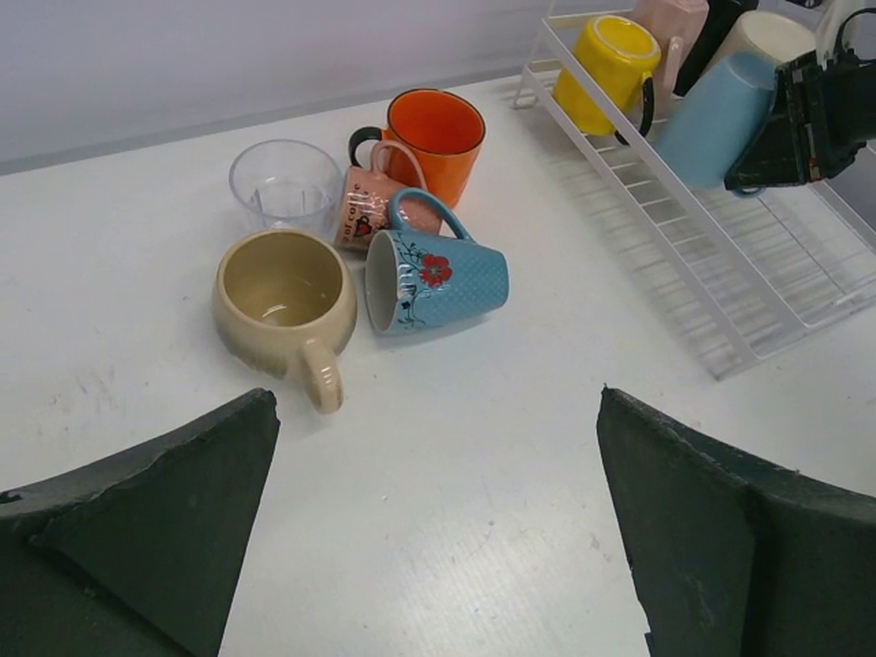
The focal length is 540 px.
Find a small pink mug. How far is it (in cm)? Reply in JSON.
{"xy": [370, 190], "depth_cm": 44.2}
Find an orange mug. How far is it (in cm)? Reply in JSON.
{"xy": [433, 122], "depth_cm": 51.4}
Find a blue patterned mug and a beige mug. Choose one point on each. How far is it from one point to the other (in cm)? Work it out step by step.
Blue patterned mug: at (427, 281), depth ≈ 40.0 cm
Beige mug: at (284, 294), depth ≈ 42.3 cm
Offset in the image plane ≈ 11.4 cm
Depth offset = 42.3 − 40.0 = 2.3 cm
Straight-line distance = √(offset in the image plane² + depth offset²) = √(11.4² + 2.3²) = 11.6 cm
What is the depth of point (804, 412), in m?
0.503
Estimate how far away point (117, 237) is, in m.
0.452
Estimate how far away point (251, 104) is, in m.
0.561
